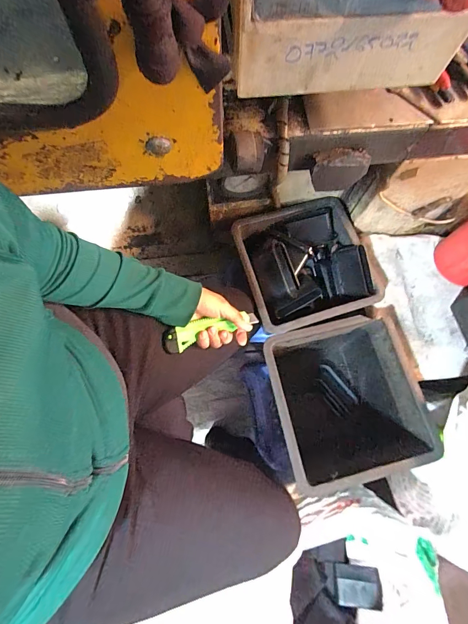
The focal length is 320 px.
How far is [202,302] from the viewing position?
20.91 inches

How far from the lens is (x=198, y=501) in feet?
1.917

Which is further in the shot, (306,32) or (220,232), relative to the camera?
(220,232)

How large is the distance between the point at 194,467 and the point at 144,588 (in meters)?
0.150

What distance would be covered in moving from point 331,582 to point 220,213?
92.3 centimetres

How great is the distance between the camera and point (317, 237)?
71.0 cm

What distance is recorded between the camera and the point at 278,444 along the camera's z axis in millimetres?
1009

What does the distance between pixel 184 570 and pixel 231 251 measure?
0.658 meters

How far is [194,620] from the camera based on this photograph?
959 millimetres

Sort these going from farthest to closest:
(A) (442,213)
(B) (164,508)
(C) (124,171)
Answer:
(A) (442,213) > (B) (164,508) > (C) (124,171)

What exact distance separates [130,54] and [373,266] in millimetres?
624

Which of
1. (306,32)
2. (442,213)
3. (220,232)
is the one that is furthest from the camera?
(220,232)

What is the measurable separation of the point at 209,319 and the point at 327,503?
44.2 cm

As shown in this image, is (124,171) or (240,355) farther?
(240,355)

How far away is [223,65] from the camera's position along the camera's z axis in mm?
243

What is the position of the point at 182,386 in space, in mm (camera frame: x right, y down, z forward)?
(-93, 118, 626)

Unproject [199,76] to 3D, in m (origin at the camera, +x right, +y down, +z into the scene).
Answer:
(-0.031, -0.215, 0.252)

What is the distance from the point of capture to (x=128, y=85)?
0.836ft

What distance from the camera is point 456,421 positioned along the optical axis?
0.616 meters

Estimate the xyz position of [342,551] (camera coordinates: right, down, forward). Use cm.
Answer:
(27.1, 56.7, 94.5)

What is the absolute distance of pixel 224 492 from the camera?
603mm

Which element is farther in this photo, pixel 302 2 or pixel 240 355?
pixel 240 355

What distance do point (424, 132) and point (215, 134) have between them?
1.058ft
